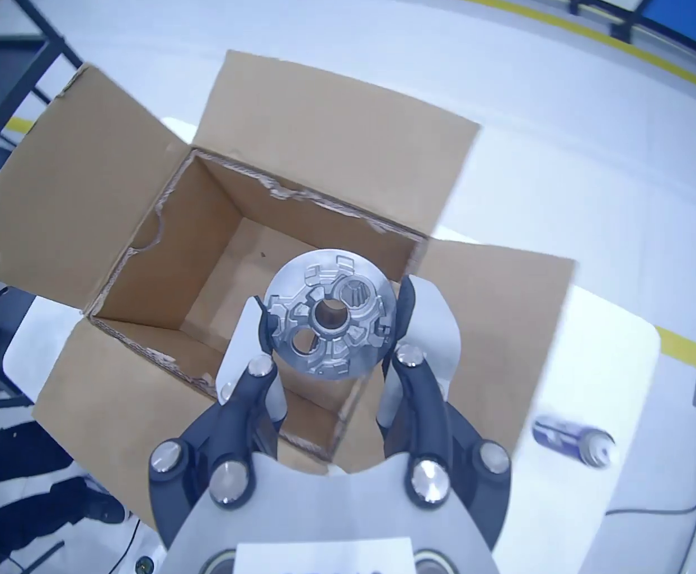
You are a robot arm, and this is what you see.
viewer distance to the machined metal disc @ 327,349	11.2 cm.
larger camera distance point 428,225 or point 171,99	Point 171,99.
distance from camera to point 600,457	27.2 cm.
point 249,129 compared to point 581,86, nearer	Point 249,129.
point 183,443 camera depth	6.9 cm.
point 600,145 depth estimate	114.5 cm.
